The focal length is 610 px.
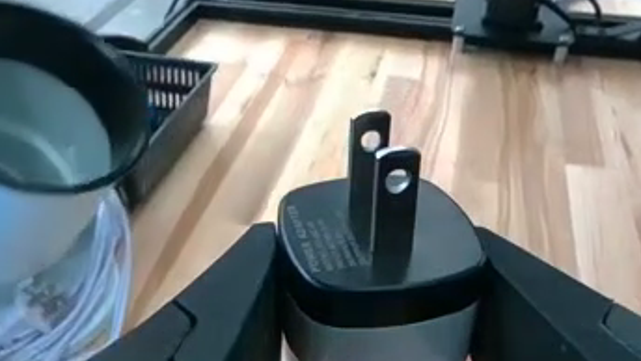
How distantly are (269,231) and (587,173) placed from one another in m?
0.461

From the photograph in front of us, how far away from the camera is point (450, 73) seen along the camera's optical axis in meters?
0.637

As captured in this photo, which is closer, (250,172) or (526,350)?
(526,350)

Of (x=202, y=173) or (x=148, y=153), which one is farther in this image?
(x=202, y=173)

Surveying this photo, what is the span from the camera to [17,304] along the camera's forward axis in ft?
1.127

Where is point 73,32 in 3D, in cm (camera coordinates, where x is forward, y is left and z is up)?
(31.6, 13.1, 7.9)

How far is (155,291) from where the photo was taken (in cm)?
40.8

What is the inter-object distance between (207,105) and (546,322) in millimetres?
502

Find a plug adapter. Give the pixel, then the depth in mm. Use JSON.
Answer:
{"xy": [379, 294], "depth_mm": 85}

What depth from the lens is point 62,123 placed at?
350mm

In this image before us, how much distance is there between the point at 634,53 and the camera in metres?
0.651

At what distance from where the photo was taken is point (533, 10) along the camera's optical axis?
64.6 cm

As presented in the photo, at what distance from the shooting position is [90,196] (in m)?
0.277

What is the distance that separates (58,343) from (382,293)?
0.323 meters

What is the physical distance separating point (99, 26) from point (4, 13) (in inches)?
99.46

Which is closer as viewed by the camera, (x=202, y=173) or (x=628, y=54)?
(x=202, y=173)

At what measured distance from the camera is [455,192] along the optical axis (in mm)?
485

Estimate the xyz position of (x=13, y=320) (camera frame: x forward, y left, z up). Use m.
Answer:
(0.341, 0.174, -0.079)
